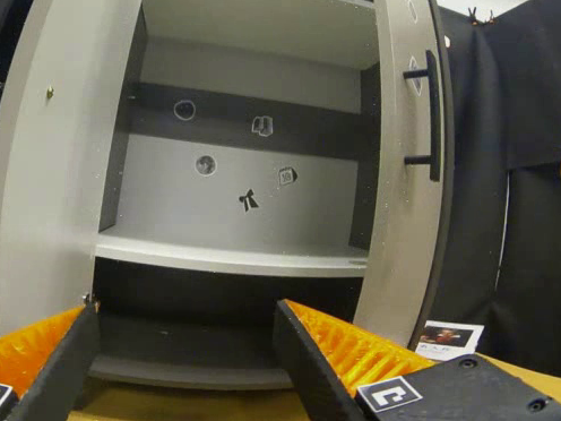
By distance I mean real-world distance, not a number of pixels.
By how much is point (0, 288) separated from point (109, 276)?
554 mm

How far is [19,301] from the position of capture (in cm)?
17.0

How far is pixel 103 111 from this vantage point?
314mm

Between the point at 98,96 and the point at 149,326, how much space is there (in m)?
0.518

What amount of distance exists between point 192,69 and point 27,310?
0.607m

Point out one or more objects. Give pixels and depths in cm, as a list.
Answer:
- open grey cabinet [248, 199]: 72.4 cm
- cabinet shelves [236, 258]: 48.5 cm

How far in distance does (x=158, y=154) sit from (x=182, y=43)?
25.8 centimetres

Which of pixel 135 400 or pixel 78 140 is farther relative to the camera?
pixel 135 400

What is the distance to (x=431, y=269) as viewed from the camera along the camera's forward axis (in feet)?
1.695

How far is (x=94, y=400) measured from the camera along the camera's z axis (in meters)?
0.484

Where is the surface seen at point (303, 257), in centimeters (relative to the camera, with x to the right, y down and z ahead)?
(3.7, 8.3, 56.2)

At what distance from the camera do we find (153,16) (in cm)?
52.0

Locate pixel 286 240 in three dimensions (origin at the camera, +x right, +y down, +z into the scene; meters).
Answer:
(0.014, 0.071, 0.762)

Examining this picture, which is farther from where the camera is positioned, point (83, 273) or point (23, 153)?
point (83, 273)

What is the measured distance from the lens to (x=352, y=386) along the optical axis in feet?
0.316

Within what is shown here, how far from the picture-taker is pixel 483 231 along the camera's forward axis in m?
1.293

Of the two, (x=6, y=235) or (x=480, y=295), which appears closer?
(x=6, y=235)

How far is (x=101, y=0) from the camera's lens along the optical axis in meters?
0.218
